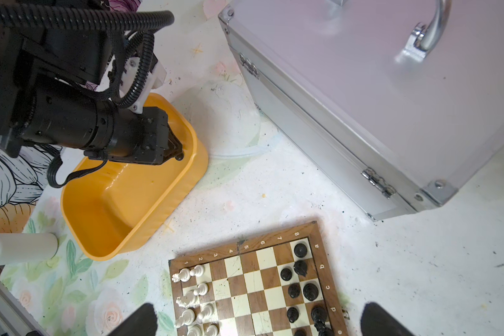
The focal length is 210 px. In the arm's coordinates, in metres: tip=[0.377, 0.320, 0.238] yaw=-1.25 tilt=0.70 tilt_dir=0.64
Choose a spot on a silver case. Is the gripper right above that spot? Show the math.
Silver case: pixel (387, 108)
Spot straight below the gripper: (295, 262)
Error right in the image ~ 0.085 m
Error up in the image ~ 0.119 m
Image right, in the arm's axes = (cos(yaw), sin(yaw)) = (cos(-1.25), sin(-1.25)) = (0.315, -0.949)
Image up, in the arm's axes = (-sin(yaw), cos(yaw)) = (0.949, 0.315)
Move = error right * image right + error up * image up = 0.085 * (0.315, -0.949) + 0.119 * (0.949, 0.315) = (0.140, -0.043) m
New position = tip + move = (0.377, 0.320) + (0.140, -0.043) = (0.517, 0.277) m
Length of the move = sqrt(0.140**2 + (-0.043)**2) = 0.146 m
Lined up (within 0.02 m)? 0.146 >= 0.02, so no
